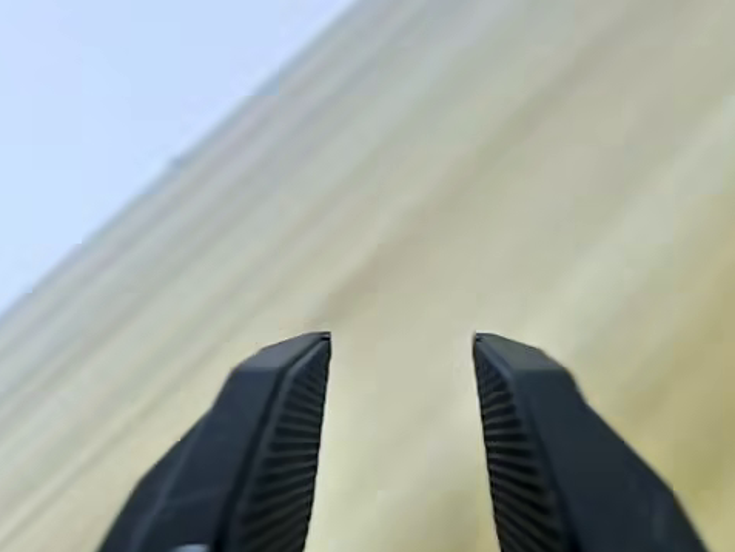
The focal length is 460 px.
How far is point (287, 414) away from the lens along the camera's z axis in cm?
6.8

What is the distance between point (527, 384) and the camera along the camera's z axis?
0.224 ft

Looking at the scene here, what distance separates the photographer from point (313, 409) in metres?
0.081

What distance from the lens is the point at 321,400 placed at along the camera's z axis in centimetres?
8.7

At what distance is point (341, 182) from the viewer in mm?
384

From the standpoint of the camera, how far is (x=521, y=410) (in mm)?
65
